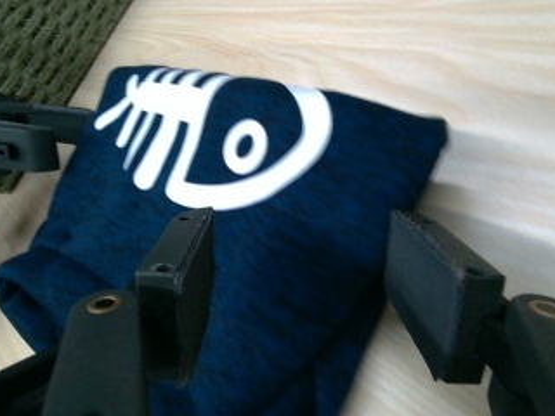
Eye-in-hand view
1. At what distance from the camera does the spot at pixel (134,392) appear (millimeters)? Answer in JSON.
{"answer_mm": 48}
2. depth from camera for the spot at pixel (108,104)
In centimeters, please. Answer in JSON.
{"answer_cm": 21.2}
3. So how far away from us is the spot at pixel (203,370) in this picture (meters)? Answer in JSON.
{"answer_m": 0.134}
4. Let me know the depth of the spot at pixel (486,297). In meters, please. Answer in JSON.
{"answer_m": 0.070}
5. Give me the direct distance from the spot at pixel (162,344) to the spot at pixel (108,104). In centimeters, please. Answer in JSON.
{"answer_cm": 18.2}
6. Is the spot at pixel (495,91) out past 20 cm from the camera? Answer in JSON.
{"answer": false}
